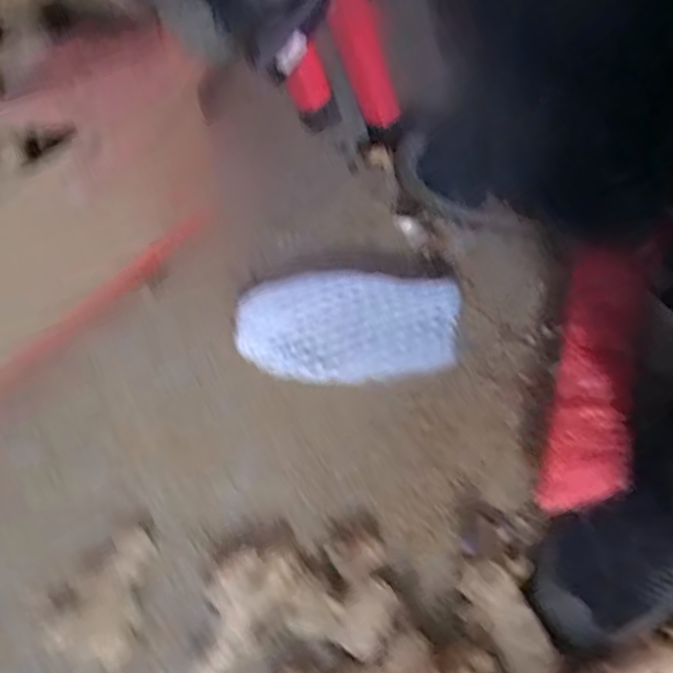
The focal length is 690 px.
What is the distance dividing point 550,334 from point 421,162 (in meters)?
0.206

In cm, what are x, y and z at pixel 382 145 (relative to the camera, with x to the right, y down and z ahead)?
(4.7, -19.3, 69.8)

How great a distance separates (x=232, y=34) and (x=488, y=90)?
10.72 inches

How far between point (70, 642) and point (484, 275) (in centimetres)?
48.4

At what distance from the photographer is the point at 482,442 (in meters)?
0.619

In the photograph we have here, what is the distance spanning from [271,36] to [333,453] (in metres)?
0.340

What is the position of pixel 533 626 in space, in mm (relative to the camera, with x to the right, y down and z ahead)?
(144, 212, 504)

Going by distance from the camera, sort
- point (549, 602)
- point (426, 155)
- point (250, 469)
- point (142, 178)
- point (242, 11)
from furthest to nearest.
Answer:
1. point (426, 155)
2. point (250, 469)
3. point (549, 602)
4. point (142, 178)
5. point (242, 11)

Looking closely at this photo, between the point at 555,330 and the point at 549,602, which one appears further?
the point at 555,330

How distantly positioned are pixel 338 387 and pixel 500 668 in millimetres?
258

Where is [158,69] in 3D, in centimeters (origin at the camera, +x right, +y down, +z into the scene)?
(-11.3, -17.0, 44.0)

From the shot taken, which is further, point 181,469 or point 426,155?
point 426,155

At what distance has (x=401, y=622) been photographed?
523 mm

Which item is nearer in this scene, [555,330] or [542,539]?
[542,539]

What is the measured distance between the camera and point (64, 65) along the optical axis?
44.0 cm

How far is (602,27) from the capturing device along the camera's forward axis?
57.3cm

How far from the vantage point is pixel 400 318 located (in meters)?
0.616

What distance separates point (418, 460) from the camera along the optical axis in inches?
24.01

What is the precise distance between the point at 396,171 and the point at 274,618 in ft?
1.423

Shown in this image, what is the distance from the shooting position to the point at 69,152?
0.466m

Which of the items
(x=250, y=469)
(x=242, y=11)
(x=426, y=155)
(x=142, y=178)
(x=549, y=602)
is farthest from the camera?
(x=426, y=155)

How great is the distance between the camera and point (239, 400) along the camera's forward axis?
62.6 centimetres

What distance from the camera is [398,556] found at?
58.4cm
